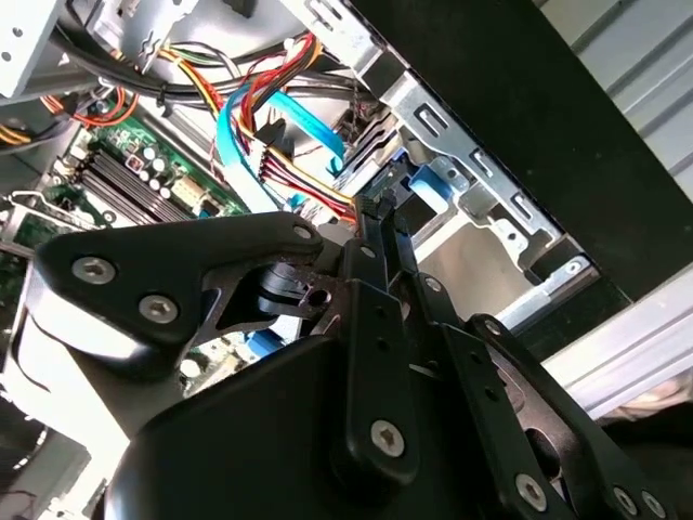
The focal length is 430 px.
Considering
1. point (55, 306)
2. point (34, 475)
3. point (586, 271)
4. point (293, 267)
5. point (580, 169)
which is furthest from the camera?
point (34, 475)

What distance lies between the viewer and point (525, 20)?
11.9 cm

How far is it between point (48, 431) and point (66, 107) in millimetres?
246

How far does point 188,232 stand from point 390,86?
0.081 m

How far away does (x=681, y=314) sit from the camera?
1.179 feet

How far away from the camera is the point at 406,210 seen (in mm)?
170

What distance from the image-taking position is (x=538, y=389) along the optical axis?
10.4cm

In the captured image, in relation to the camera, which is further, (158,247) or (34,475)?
(34,475)

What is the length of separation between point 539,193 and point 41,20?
6.78 inches

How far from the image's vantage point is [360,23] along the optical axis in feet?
0.415

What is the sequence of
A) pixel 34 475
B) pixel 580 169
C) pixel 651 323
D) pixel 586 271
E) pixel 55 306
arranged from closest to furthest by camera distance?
pixel 55 306, pixel 580 169, pixel 586 271, pixel 34 475, pixel 651 323

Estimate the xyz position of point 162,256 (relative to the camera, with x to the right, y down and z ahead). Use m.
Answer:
(-0.035, 0.000, 0.082)

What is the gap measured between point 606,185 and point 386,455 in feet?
0.404

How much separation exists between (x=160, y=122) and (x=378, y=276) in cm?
25.7

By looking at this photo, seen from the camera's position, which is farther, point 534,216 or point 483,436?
point 534,216

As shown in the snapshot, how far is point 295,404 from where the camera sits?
7.0 cm

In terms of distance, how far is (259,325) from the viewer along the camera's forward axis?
11.0 cm

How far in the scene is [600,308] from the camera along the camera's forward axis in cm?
16.1

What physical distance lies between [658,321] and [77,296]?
1.421ft

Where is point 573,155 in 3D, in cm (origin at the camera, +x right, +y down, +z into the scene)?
(7.3, -3.3, 13.6)

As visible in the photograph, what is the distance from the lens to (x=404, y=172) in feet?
0.538

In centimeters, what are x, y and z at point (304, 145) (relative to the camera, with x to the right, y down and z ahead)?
(-2.8, -7.7, 29.3)

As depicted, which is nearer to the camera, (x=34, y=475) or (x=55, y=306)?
(x=55, y=306)
